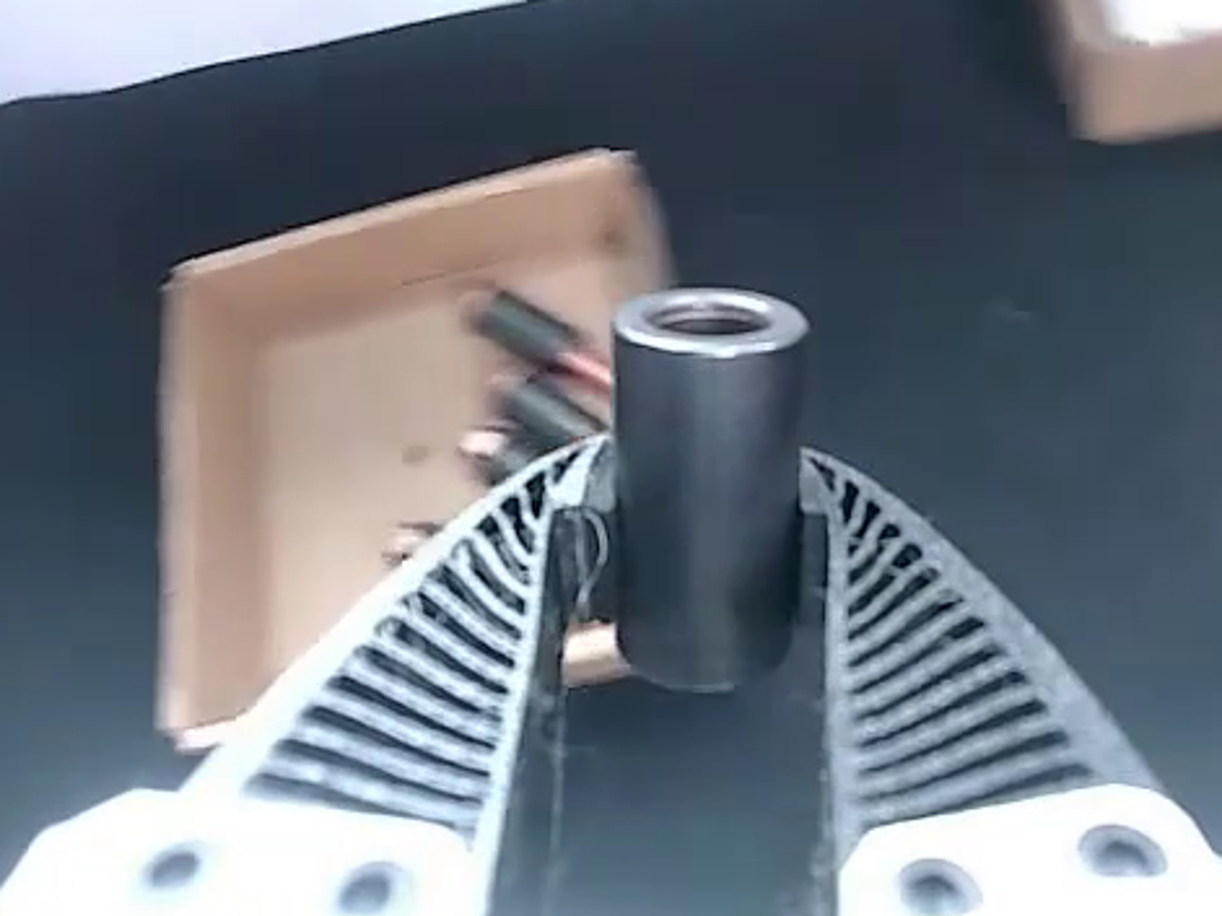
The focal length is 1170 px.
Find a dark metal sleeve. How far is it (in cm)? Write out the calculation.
Location: (706, 380)
Edge pixels: (615, 482), (799, 497)
Apparent size = sqrt((799 - 615)**2 + (497 - 482)**2) = 185 px
Real size ~ 1.9 cm
Depth = focal length * real size / apparent size = 1170 * 1.9 / 185 = 12.0 cm
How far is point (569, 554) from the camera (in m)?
0.119
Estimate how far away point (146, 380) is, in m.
0.436
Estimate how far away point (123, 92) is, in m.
0.501
